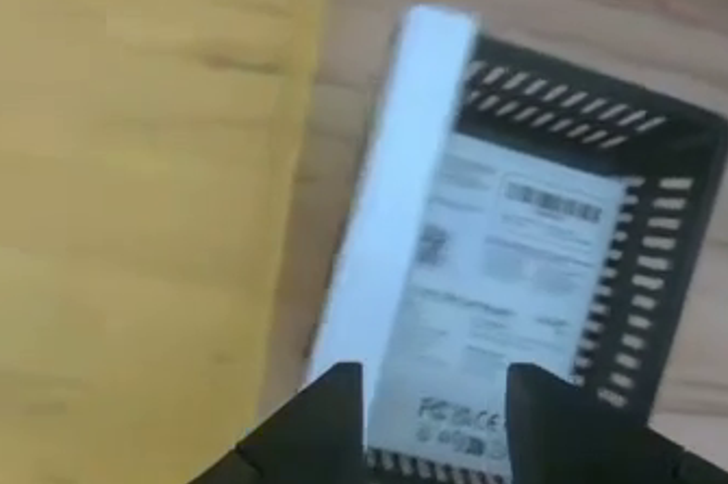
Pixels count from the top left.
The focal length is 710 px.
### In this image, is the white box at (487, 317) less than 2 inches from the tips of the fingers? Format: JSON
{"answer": false}

